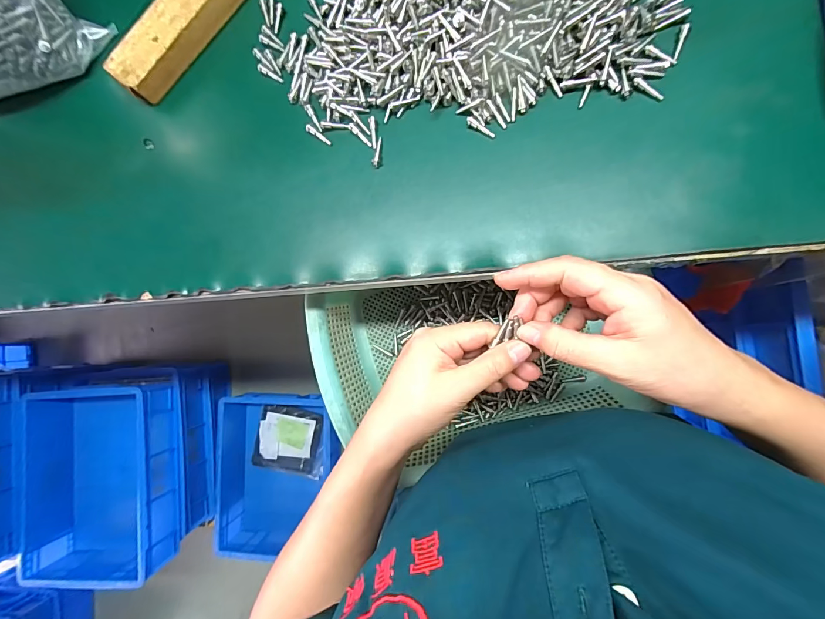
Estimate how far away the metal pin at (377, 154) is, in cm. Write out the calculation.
Edge pixels: (378, 136), (376, 168)
Actual size ≈ 2.5 cm
Apparent size = √((378 − 376)² + (168 − 136)²) = 32 px
Focal length ≈ 370 px
Distance = focal length × actual size / apparent size = 370 × 2.5 / 32 = 28.9 cm
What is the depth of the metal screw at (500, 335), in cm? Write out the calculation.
Edge pixels: (507, 318), (491, 348)
Actual size ≈ 2.2 cm
Apparent size = √((507 − 491)² + (348 − 318)²) = 34 px
Distance = focal length × actual size / apparent size = 370 × 2.2 / 34 = 23.9 cm
